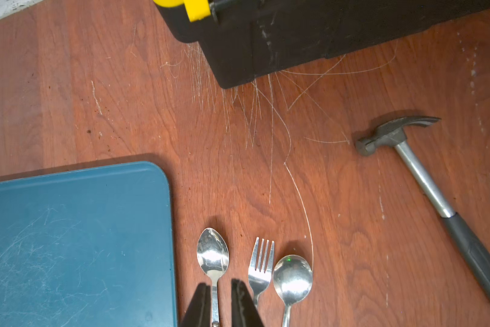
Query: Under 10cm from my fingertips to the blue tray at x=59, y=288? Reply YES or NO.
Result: NO
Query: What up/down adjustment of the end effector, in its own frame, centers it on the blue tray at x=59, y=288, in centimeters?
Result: The gripper's vertical error to the blue tray at x=59, y=288, expressed in its own frame, is 14.5cm down.
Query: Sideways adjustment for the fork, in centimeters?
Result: 3.5cm to the right, roughly.
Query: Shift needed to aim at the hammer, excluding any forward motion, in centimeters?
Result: 14.8cm to the right and 3.8cm up to line up with the hammer.
